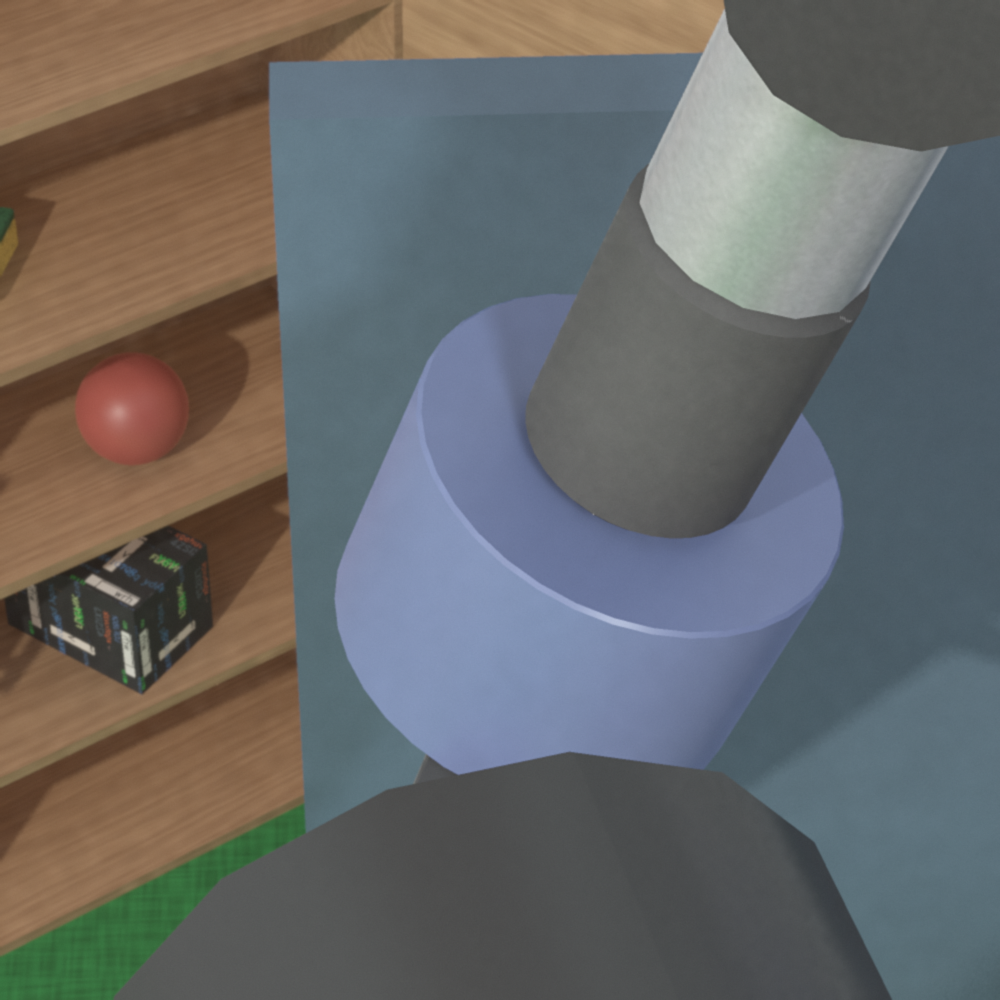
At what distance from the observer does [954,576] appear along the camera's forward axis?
64.7 centimetres

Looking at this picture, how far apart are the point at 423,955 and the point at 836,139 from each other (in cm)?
20.5

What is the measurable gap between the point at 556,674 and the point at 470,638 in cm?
1.6

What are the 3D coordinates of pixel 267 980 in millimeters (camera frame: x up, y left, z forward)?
(-44, 21, 254)

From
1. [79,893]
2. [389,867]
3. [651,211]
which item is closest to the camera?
[389,867]

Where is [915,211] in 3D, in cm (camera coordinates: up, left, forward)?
(5.9, -8.6, 57.4)

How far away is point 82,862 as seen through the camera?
6.122 ft

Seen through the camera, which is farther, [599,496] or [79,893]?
[79,893]

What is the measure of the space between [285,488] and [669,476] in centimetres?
145.0

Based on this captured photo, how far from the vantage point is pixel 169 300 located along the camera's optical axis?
1572 mm

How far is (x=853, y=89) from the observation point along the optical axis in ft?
1.327

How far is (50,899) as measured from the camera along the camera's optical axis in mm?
1842

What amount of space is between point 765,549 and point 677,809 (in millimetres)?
232

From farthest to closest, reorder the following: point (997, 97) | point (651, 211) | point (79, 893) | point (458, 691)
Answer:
point (79, 893) → point (458, 691) → point (651, 211) → point (997, 97)

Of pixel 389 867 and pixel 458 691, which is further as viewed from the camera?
pixel 458 691

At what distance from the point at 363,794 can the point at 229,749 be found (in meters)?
1.269

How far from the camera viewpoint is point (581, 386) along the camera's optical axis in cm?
47.2

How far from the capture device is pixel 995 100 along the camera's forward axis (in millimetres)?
399

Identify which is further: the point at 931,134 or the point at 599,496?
the point at 599,496

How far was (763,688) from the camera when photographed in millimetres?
669

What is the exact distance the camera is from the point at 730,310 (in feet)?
1.467

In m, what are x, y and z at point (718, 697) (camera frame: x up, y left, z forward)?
(-0.035, -0.039, 0.496)
